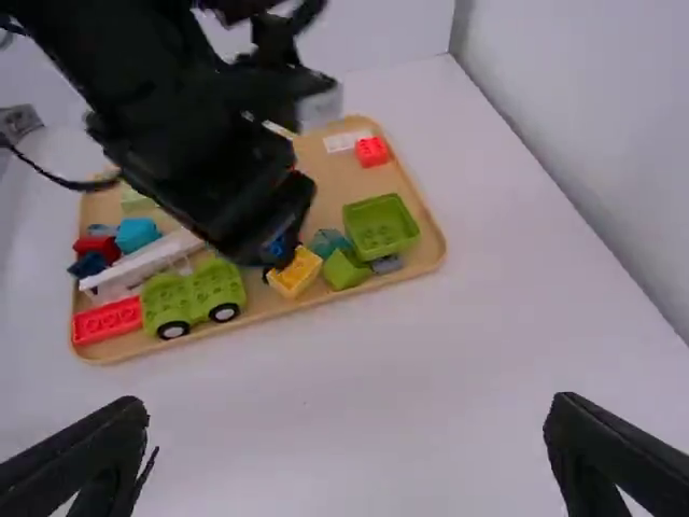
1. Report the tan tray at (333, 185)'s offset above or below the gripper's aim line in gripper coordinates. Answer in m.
Down by 0.066 metres
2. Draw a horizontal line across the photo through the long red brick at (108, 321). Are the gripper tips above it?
No
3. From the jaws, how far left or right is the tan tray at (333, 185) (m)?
Left by 0.018 metres
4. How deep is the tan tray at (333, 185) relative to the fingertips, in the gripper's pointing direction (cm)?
42.9 centimetres
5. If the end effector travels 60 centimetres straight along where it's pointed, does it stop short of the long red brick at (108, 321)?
No
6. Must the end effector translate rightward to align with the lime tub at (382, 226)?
Yes
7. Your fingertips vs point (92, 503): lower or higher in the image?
Higher
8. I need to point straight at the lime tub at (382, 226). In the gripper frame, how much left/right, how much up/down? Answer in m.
Right by 0.035 metres / down by 0.082 metres
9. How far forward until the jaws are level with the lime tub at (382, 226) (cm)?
33.6 centimetres
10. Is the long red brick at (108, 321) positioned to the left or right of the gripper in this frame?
Left
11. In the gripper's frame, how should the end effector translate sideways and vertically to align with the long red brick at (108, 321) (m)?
Left by 0.230 metres / down by 0.153 metres
